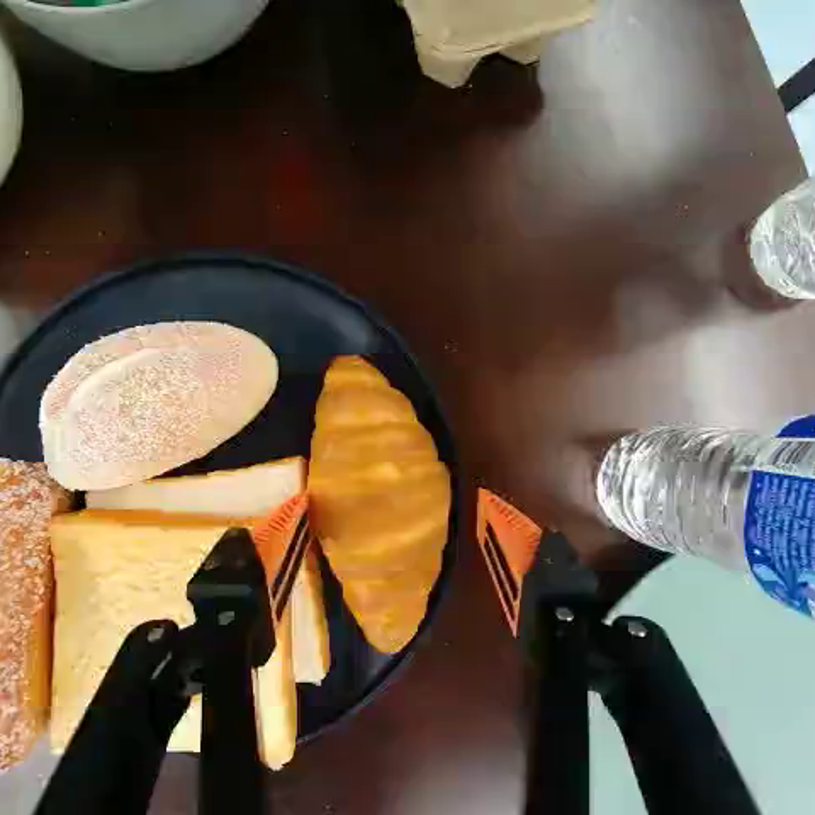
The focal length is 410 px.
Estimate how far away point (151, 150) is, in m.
0.223
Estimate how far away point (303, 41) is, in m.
0.226
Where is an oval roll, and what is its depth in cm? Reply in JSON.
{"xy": [155, 401], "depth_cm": 16.8}
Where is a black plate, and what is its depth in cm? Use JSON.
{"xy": [216, 272], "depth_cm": 21.2}
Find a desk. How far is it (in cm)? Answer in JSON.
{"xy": [598, 221], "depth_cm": 22.8}
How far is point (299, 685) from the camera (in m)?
0.211
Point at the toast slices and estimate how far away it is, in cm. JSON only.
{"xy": [138, 578], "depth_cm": 18.0}
